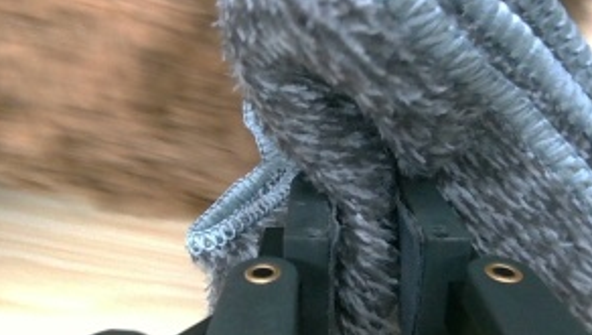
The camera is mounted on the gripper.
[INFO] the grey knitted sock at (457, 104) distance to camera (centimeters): 8
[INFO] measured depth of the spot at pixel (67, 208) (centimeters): 20
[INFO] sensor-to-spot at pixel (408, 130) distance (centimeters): 8
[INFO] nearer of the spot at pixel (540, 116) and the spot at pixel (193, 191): spot at pixel (540, 116)
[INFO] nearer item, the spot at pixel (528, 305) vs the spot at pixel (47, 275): spot at pixel (528, 305)
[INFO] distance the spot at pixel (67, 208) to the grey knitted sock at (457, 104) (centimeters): 18
